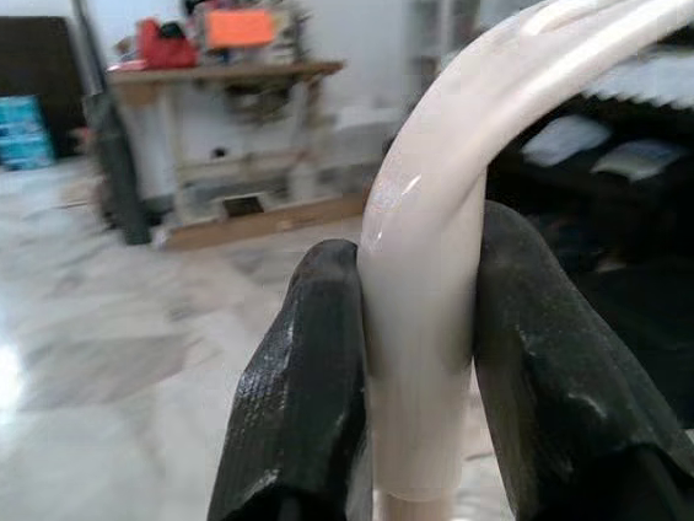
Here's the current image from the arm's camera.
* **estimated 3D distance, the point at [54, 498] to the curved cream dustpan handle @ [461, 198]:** 1193 mm
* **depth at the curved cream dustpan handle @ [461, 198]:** 69 mm
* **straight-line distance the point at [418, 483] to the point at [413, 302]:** 47 mm
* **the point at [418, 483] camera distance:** 101 mm
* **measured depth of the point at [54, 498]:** 987 mm
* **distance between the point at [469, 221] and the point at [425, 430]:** 42 mm
